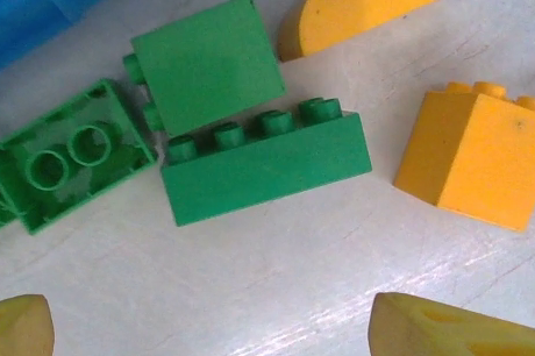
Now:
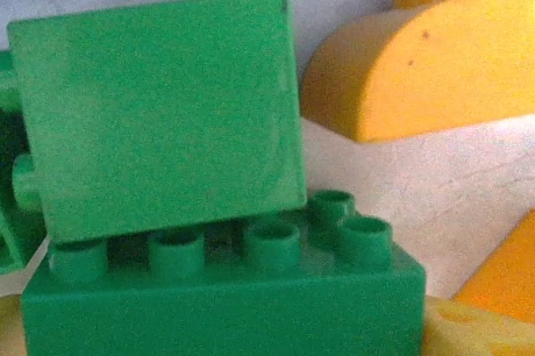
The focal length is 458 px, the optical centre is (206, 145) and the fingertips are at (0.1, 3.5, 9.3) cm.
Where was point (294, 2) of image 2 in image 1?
out of view
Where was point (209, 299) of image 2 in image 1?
[251, 150]
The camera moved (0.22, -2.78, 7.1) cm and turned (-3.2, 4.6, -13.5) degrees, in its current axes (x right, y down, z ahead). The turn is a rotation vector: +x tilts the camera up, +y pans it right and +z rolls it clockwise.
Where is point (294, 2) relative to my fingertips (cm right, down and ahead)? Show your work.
In image 1: out of view, so can't triangulate
Estimated depth ≈ 9.2 cm
Right of the camera = (x - centre x) · depth / focal length = (294 - 206) · 9.2 / 458 = 1.8 cm
Down from the camera = (y - centre y) · depth / focal length = (2 - 145) · 9.2 / 458 = -2.9 cm
From the fingertips = (right, down, depth) - fingertips = (1.8, -2.9, 9.2) - (0.1, 3.5, 9.3) = (1.7, -6.4, -0.1) cm
Between the fingers? no
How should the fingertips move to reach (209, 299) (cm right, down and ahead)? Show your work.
In image 1: (251, 150)
Lens distortion: small
Without the rotation = (251, 150) rotated by (3.2, -4.6, 13.5) degrees = (215, 131)
Shift in y = 131 - 299 = -168 px
Pixels from centre = 131 - 145 = -14 px
Depth = (focal length · move down - pixels from centre · move ahead) / shift = (458 · (-2.78) - (-14) · 7.1) / (-168) = (-1273.24 - (-99.4)) / (-168) = -1173.84 / (-168) = 7.0 cm
Right of the camera = (x - centre x) · depth / focal length = (209 - 206) · 7.0 / 458 = 0.0 cm
Down from the camera = (y - centre y) · depth / focal length = (299 - 145) · 7.0 / 458 = 2.4 cm
From the fingertips = (right, down, depth) - fingertips = (0.0, 2.4, 7.0) - (0.1, 3.5, 9.3) = (-0.1, -1.1, -2.3) cm
Between the fingers? no
